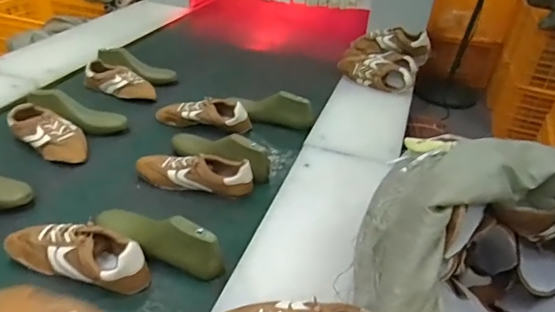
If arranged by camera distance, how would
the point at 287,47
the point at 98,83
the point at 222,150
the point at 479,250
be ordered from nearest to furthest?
the point at 479,250 < the point at 222,150 < the point at 98,83 < the point at 287,47

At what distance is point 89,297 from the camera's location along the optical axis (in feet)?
2.563

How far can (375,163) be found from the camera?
1029 millimetres

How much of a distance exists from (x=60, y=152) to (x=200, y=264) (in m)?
0.525

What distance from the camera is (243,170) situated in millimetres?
993

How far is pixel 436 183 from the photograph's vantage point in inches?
24.20

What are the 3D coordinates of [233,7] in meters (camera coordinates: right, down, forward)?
(-0.208, -0.702, 2.100)

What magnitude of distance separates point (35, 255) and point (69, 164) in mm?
348

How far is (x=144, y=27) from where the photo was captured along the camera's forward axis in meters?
1.816

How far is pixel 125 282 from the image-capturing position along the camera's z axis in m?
0.774

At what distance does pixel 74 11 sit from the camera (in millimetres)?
2301

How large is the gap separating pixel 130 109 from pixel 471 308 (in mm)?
1057

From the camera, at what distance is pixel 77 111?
1.197 m

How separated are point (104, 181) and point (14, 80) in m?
0.559

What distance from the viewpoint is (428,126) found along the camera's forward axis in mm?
1628

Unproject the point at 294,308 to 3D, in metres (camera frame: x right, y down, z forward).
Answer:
(0.026, 0.229, 0.670)

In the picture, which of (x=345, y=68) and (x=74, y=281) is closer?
(x=74, y=281)

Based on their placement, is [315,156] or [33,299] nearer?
[33,299]

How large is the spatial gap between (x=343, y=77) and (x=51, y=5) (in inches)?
65.37

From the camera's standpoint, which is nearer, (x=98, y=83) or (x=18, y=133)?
(x=18, y=133)

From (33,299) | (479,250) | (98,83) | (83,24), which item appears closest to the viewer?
(33,299)

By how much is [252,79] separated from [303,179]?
0.715 meters

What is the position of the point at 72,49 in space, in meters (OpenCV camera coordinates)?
(-0.731, -0.379, 1.589)
